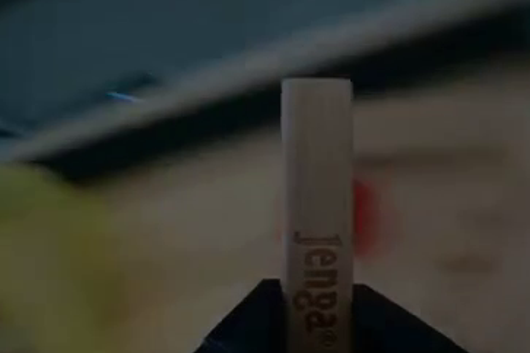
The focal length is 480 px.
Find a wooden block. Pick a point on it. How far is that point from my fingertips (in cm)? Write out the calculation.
Where the fingertips would meet: at (318, 298), depth ≈ 10.9 cm
Wooden block: at (317, 247), depth ≈ 9.6 cm
Ahead = object depth − fingertip depth = 9.6 − 10.9 = -1.3 cm
Right of the fingertips ≈ -0.1 cm
Down from the fingertips ≈ -1.3 cm
Straight-line distance = √(ahead² + right² + down²) = √((-1.3)² + (-0.1)² + (-1.3)²) = 1.8 cm
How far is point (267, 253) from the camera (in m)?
0.229
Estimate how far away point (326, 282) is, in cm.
9.6
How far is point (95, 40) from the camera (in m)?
1.315
